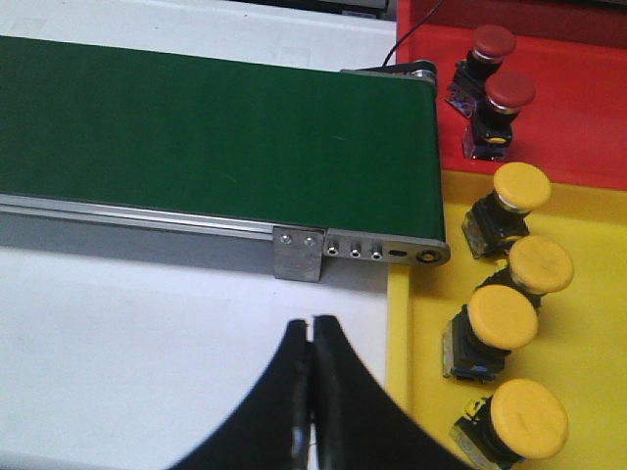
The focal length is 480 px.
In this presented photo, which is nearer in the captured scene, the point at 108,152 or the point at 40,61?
the point at 108,152

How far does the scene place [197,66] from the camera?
14.91 inches

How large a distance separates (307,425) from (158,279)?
0.305 meters

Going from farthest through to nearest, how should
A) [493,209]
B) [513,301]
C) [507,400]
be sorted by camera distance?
[493,209] → [513,301] → [507,400]

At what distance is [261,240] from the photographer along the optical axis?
0.320 meters

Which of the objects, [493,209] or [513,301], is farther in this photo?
[493,209]

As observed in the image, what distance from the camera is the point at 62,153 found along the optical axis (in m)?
0.325

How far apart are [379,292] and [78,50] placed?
29.9 cm

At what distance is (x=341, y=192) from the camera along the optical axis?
322 mm

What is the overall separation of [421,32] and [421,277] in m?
0.308

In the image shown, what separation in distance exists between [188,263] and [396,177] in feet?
0.548

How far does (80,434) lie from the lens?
0.296m

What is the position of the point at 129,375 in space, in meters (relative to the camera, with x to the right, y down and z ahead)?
(-0.118, 0.099, 0.317)

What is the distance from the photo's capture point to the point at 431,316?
13.79 inches

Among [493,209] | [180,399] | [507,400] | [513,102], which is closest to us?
[507,400]

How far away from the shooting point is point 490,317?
270mm

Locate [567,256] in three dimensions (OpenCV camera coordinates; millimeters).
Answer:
(157, 20, 297)

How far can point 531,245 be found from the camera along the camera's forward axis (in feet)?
0.979

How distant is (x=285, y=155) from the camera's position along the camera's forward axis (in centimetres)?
33.7

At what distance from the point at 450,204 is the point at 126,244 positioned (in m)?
0.263

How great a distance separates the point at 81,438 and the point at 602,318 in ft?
1.193

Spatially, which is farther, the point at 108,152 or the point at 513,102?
the point at 513,102

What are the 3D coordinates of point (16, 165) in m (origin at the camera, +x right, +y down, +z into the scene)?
(-0.192, -0.038, 0.317)
